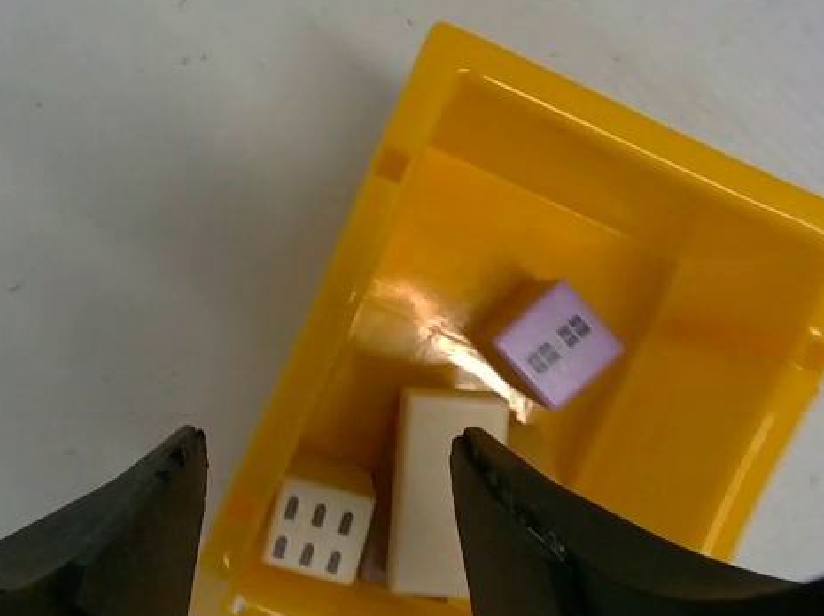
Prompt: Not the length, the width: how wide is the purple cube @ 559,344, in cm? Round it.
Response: 3 centimeters

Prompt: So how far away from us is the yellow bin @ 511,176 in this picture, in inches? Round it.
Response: 9 inches

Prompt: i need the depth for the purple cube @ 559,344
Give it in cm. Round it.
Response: 21 centimeters

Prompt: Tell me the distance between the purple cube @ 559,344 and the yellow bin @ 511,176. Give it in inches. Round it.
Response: 2 inches

